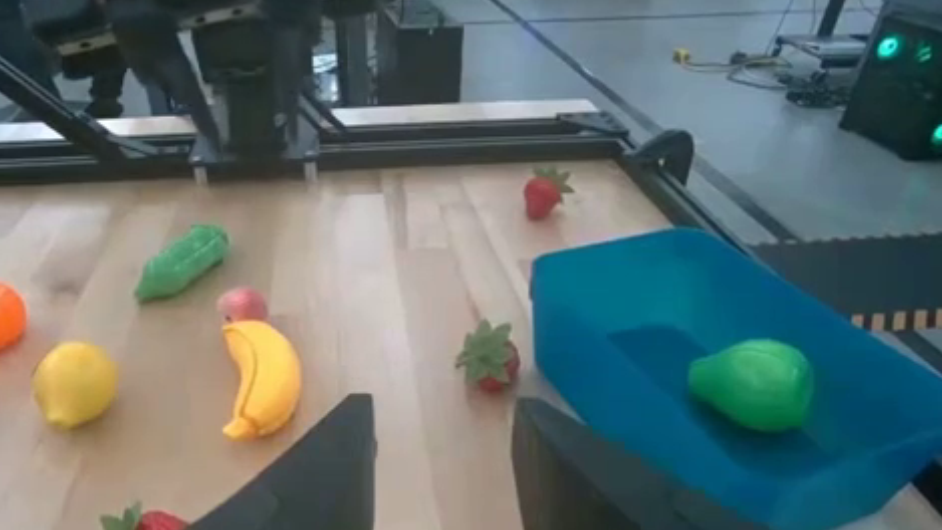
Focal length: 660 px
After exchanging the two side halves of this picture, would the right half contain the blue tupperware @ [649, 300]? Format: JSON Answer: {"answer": "no"}
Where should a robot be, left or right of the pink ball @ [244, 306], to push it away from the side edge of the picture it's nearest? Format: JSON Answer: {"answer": "left"}
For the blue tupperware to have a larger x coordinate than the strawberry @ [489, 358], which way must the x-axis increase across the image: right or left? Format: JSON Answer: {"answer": "right"}
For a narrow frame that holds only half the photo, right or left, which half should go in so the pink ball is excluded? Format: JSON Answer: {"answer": "right"}
